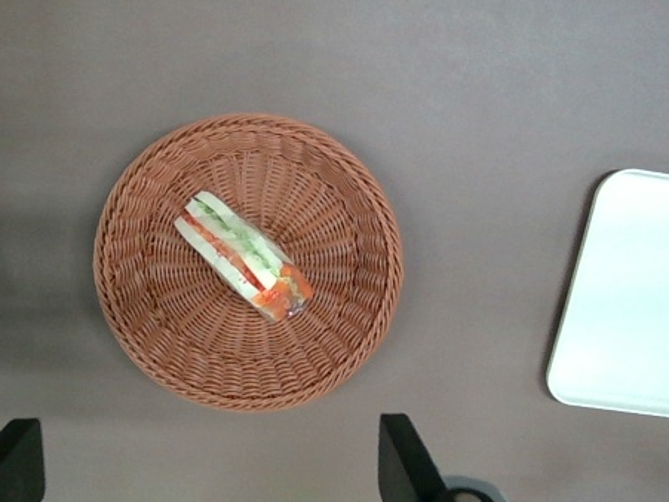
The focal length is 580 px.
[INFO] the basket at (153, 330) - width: 11.5 inches
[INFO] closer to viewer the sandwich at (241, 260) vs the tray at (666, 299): the sandwich
